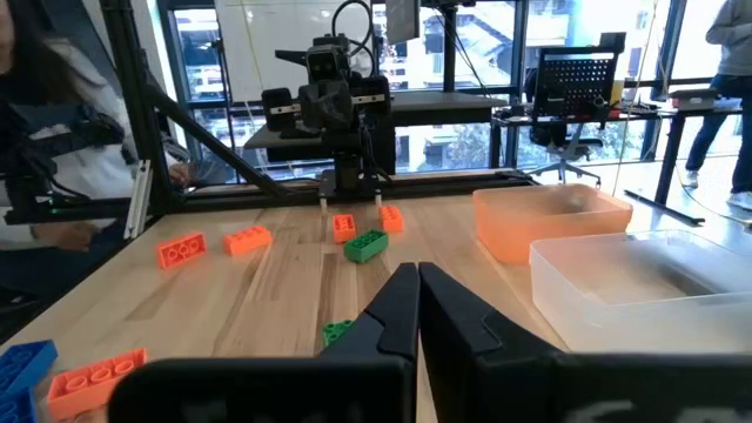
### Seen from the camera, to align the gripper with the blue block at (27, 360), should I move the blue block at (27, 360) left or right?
Right.

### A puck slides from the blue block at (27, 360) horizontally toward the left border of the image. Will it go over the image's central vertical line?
No.

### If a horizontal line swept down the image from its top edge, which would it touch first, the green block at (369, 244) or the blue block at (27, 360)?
The green block.

